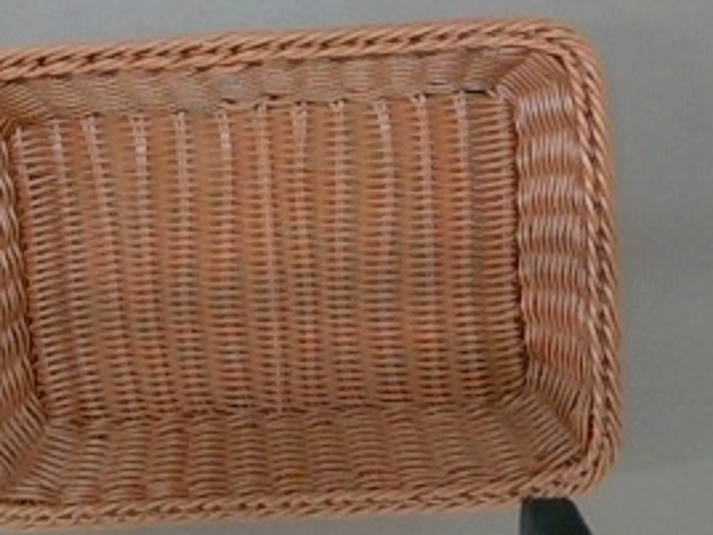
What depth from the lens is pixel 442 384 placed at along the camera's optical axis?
23.03 inches

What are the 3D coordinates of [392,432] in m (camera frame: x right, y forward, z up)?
(0.018, 0.570, -0.086)

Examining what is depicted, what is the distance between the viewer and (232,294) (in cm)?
56.8

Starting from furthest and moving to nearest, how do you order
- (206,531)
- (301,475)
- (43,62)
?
(206,531) > (301,475) > (43,62)

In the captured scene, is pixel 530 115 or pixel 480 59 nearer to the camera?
pixel 480 59

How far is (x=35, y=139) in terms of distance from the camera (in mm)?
545

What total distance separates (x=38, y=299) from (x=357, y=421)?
18.7 cm

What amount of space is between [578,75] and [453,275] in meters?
0.133

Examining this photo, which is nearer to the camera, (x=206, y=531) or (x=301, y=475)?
(x=301, y=475)

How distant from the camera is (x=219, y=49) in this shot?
488mm

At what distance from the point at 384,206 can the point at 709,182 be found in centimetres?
17.9

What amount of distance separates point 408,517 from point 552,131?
0.233m

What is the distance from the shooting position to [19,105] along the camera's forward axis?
523 millimetres

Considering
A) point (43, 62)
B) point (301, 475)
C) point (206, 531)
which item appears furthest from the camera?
point (206, 531)

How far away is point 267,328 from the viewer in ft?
1.880

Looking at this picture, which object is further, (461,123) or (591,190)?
(461,123)

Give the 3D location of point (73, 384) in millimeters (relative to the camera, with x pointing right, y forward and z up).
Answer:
(-157, 574, -64)

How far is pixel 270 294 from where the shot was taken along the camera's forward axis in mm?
569

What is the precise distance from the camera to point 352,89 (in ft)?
1.768

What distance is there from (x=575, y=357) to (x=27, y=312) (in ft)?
0.958

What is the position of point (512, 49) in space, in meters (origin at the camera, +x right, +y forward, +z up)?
(0.075, 0.497, 0.106)

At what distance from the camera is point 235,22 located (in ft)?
1.791

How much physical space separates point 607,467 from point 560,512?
0.403 meters
